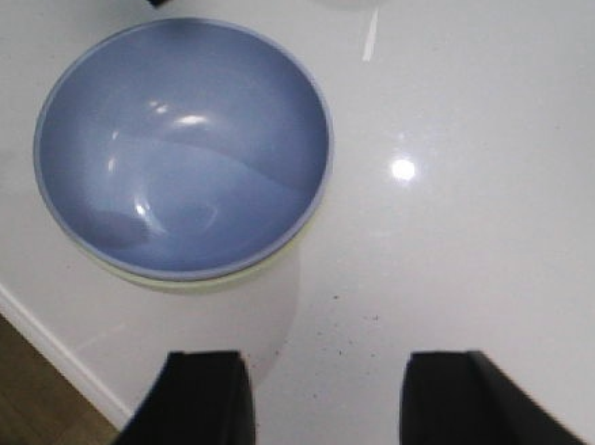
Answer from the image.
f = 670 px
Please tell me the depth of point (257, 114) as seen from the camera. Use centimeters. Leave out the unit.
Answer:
36.2
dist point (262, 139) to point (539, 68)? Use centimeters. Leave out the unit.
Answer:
19.6
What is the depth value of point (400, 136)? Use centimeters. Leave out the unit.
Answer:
40.4
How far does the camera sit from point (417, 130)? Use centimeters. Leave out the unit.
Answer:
40.7
